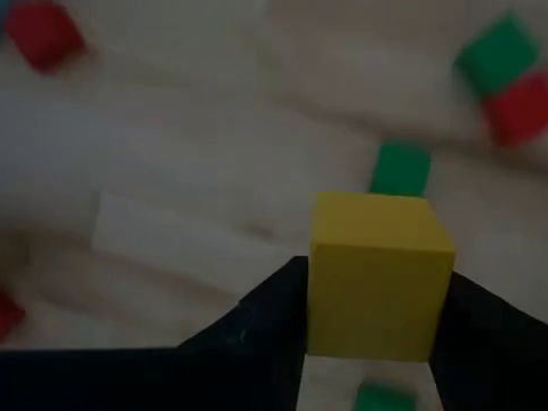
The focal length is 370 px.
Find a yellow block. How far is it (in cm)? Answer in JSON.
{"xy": [380, 258], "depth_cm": 7.7}
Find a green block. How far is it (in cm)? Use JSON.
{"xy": [403, 161], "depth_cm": 22.1}
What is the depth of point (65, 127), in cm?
25.8
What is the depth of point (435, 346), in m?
0.087
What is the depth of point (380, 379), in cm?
25.3
